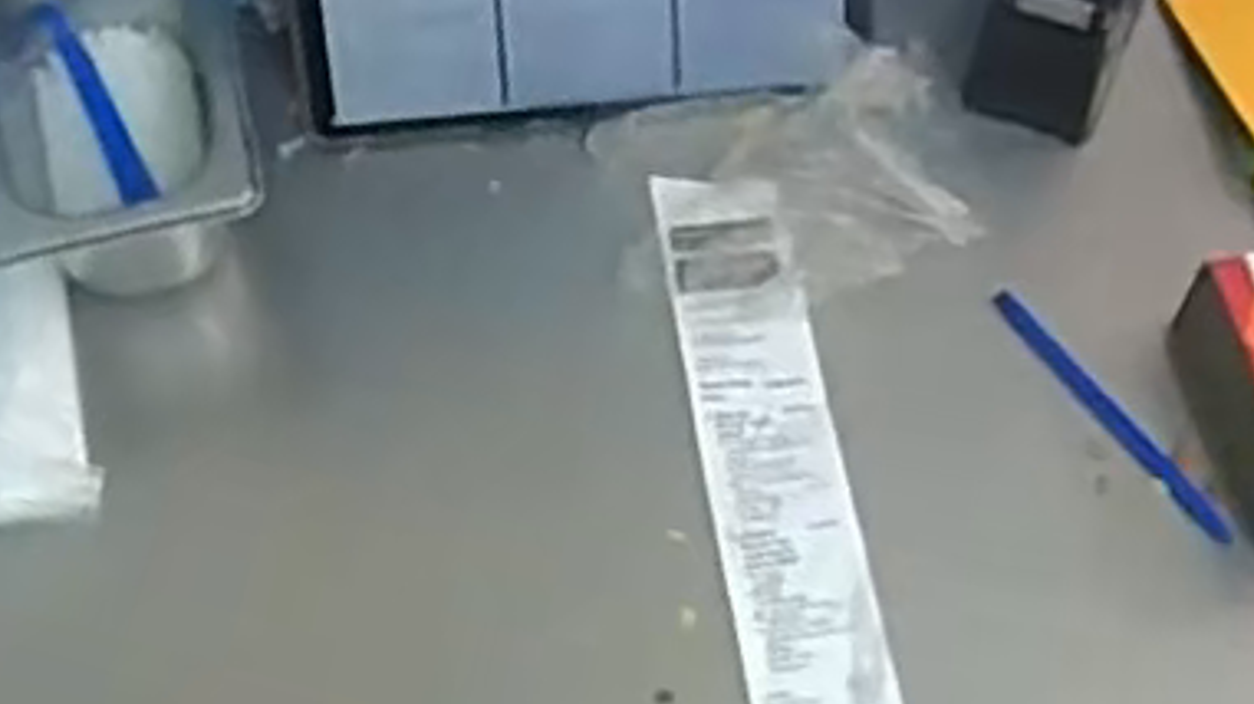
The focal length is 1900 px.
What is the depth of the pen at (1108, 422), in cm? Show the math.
Edge pixels: (994, 292), (1233, 542)
Real span across the line of sight ≈ 14.2 cm
Apparent span = √((1233 − 994)² + (542 − 292)²) = 346 px
Depth = focal length × real span ÷ apparent span = 1900 × 14.2 ÷ 346 = 78.0 cm
